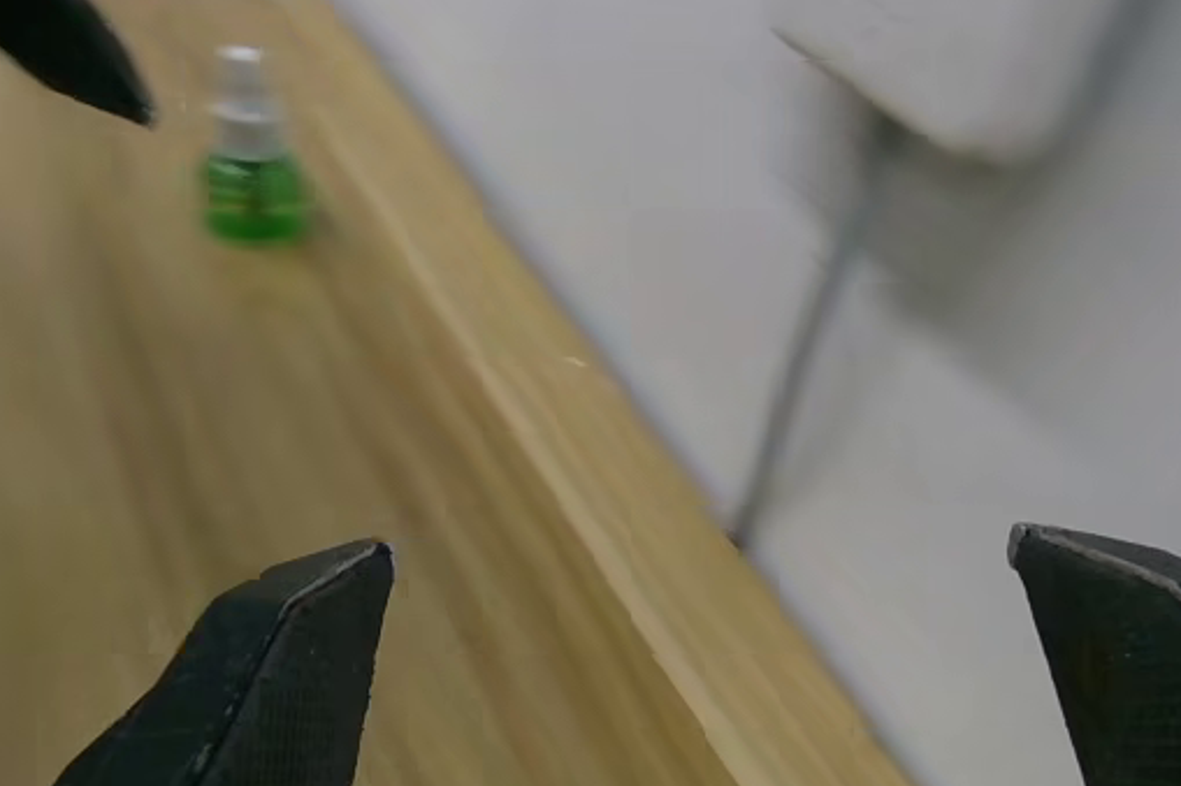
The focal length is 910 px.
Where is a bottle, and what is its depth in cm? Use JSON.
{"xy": [251, 177], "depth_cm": 37.7}
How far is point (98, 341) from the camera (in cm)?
34.6
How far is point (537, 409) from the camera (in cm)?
37.7
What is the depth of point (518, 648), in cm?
30.0
